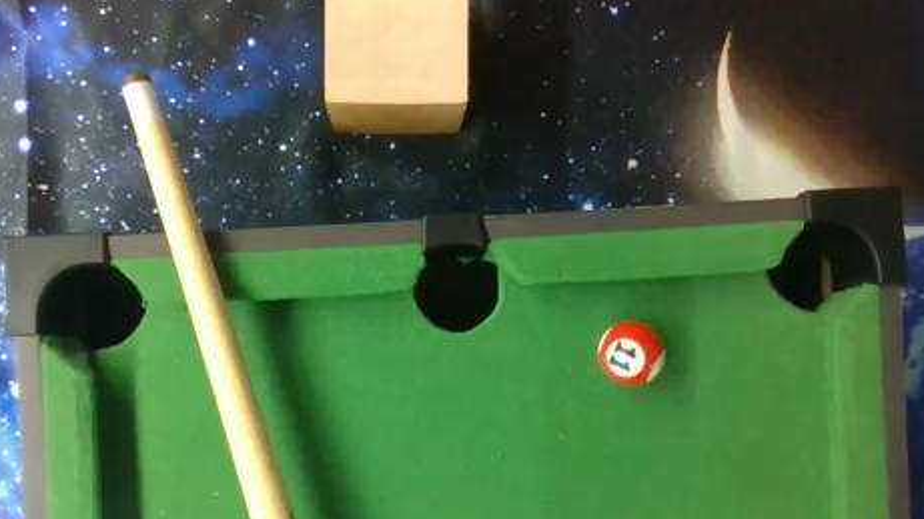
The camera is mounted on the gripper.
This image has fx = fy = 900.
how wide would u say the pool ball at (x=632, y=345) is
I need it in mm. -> 24 millimetres
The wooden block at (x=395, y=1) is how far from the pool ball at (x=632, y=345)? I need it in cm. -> 16.3 centimetres
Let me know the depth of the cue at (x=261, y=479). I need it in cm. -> 33.3 centimetres
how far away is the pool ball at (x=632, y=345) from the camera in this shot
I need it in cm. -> 34.2 centimetres
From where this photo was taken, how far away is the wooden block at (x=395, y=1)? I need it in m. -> 0.357 metres
